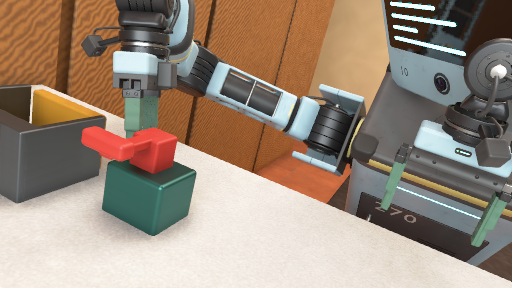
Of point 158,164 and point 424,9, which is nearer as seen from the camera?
point 158,164

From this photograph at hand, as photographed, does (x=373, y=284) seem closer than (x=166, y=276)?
No

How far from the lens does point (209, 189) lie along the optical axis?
652 mm

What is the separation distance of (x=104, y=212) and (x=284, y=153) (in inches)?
105.32

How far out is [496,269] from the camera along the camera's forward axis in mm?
2181

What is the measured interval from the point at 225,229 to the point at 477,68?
0.37m

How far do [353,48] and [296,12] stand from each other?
2.47 metres

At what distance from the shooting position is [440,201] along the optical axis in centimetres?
74.7

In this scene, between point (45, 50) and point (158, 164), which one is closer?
point (158, 164)

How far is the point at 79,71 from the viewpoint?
1042mm

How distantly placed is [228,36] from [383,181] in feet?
3.60

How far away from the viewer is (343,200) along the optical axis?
2559 mm

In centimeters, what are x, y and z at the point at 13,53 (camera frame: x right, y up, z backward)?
(-52.9, 19.7, -86.6)

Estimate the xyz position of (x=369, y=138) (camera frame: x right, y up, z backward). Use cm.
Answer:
(21.3, 1.0, -74.4)

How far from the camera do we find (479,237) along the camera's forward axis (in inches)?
20.15

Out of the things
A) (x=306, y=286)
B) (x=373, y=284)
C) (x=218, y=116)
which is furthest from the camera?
(x=218, y=116)

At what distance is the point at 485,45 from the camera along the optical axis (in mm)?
434

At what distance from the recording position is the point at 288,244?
0.55 m

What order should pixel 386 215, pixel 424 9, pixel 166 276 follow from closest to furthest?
pixel 166 276 < pixel 424 9 < pixel 386 215

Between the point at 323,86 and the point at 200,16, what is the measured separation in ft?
2.44

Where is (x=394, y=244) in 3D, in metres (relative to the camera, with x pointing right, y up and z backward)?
(0.219, -0.159, -0.628)

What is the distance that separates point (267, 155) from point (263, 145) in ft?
0.55

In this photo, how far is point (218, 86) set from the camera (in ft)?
2.75
